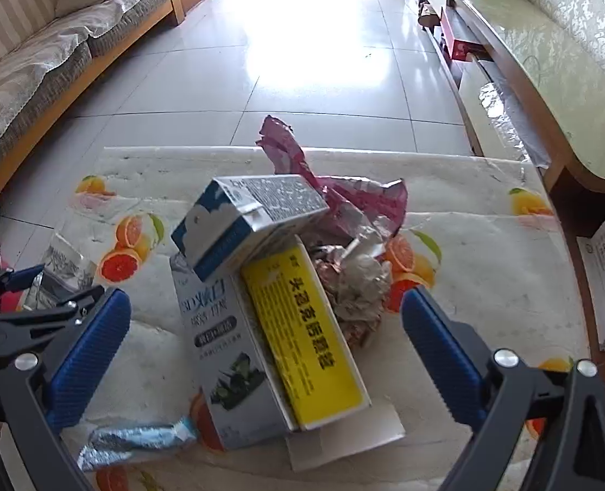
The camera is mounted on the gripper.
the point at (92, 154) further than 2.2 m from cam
nope

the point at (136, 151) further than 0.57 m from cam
nope

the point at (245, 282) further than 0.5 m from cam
nope

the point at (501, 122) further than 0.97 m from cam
nope

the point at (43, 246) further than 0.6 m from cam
yep

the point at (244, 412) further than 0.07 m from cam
yep

